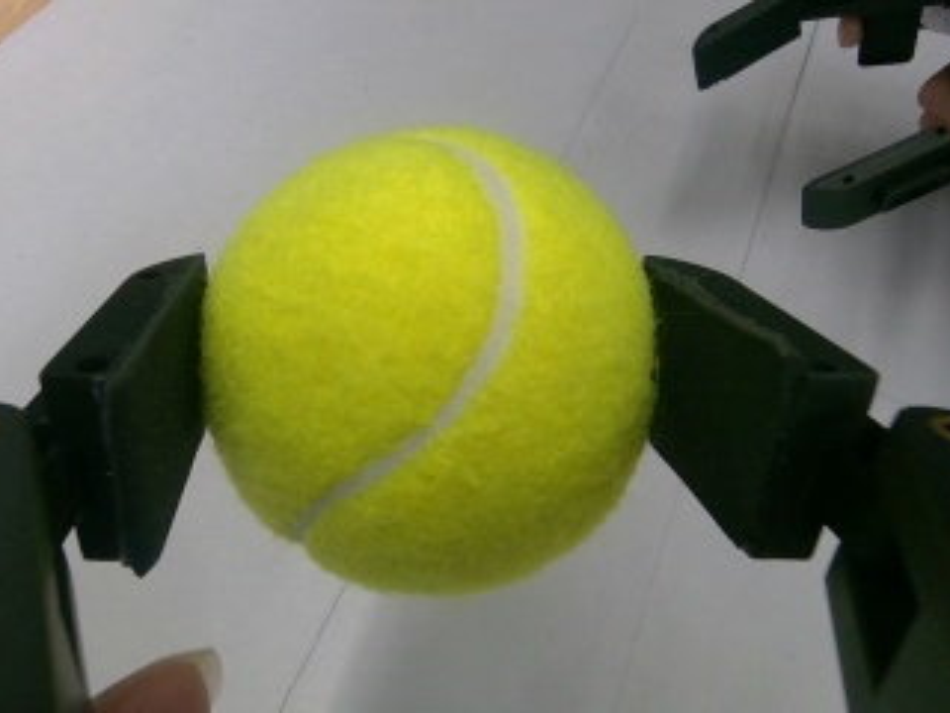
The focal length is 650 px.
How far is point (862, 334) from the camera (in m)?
0.269
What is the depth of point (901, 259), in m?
0.288
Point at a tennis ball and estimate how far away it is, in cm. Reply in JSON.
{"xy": [428, 349], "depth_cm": 8.2}
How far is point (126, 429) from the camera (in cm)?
7.8
